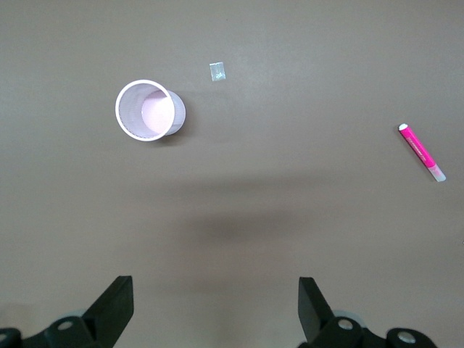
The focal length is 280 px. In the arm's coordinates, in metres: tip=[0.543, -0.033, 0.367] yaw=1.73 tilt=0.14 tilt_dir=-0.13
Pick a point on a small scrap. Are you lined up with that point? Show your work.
Small scrap: pixel (217, 71)
Spot straight below the gripper: (236, 166)
Offset right in the image ≈ -0.031 m
Offset up in the image ≈ 0.173 m
Image right, in the arm's axes = (cos(yaw), sin(yaw)) = (cos(1.73), sin(1.73)) = (-0.159, 0.987)
Image up, in the arm's axes = (-sin(yaw), cos(yaw)) = (-0.987, -0.159)
Move = offset right · image right + offset up · image up = -0.031 · (-0.159, 0.987) + 0.173 · (-0.987, -0.159) = (-0.166, -0.058) m
Target = tip + move = (0.543, -0.033) + (-0.166, -0.058) = (0.377, -0.091) m
Distance to move = √((-0.166)² + (-0.058)²) = 0.176 m
Lined up (within 0.02 m)? 0.176 ≥ 0.02, so no
